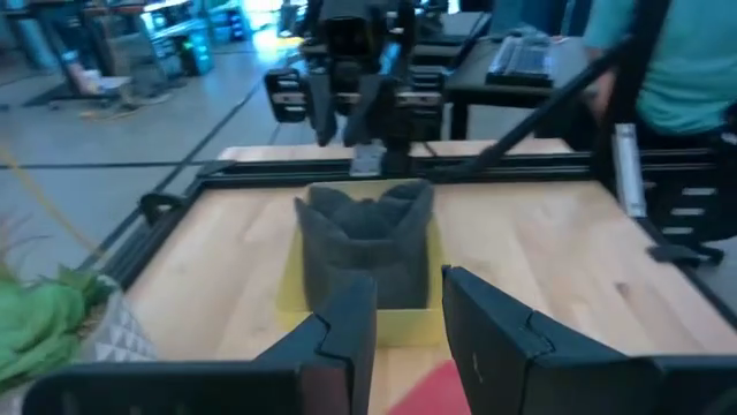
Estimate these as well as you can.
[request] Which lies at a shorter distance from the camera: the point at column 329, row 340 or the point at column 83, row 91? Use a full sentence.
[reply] Of the point at column 83, row 91 and the point at column 329, row 340, the one nearer the lens is the point at column 329, row 340.
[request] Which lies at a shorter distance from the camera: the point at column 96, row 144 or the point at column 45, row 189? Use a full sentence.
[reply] Of the point at column 45, row 189 and the point at column 96, row 144, the one nearer the lens is the point at column 45, row 189.
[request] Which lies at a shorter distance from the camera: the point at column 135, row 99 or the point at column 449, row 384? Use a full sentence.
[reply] Of the point at column 449, row 384 and the point at column 135, row 99, the one nearer the lens is the point at column 449, row 384.
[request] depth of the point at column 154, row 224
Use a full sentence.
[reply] In camera coordinates, the point at column 154, row 224 has a depth of 0.58 m.
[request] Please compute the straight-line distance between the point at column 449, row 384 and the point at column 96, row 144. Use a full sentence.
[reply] From the point at column 449, row 384 to the point at column 96, row 144 it is 3.74 m.
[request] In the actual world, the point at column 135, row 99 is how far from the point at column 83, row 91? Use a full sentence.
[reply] In the real scene, the point at column 135, row 99 and the point at column 83, row 91 are separated by 0.45 m, point to point.
